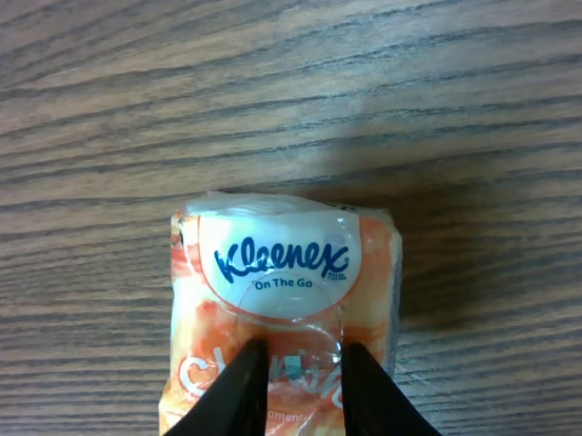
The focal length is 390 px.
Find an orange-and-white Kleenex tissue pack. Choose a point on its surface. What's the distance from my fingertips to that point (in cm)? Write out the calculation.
Where the fingertips would meet: at (307, 360), depth ≈ 9.5 cm
Orange-and-white Kleenex tissue pack: at (285, 260), depth ≈ 8.8 cm
Ahead = object depth − fingertip depth = 8.8 − 9.5 = -0.7 cm
Right of the fingertips ≈ -0.5 cm
Down from the fingertips ≈ -2.5 cm
Total distance = √(ahead² + right² + down²) = √((-0.7)² + (-0.5)² + (-2.5)²) = 2.6 cm
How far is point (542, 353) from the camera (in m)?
0.106
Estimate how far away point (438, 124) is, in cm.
10.2
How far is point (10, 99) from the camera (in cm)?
12.1
